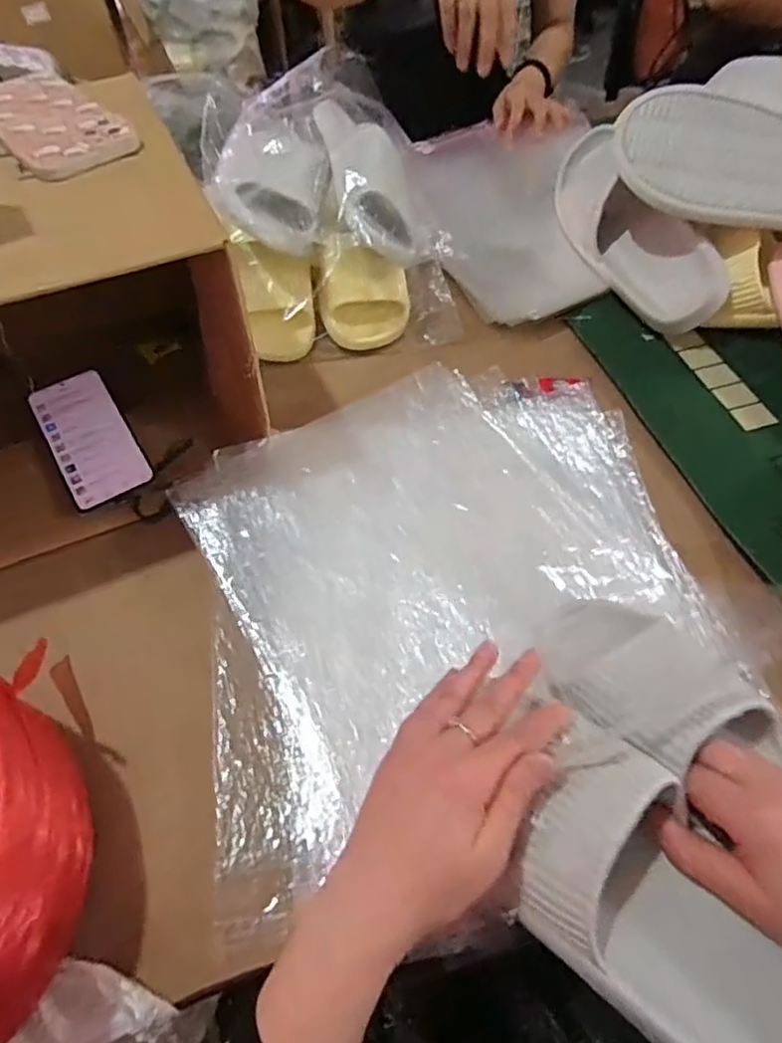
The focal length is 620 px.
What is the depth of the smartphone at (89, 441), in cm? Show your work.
Opposite edges: (63, 380), (118, 497)
Actual size across the line of sight: about 12.4 cm
Apparent size = sqrt((118 - 63)^2 + (497 - 380)^2) = 129 px
Depth = focal length * actual size / apparent size = 620 * 12.4 / 129 = 59.6 cm
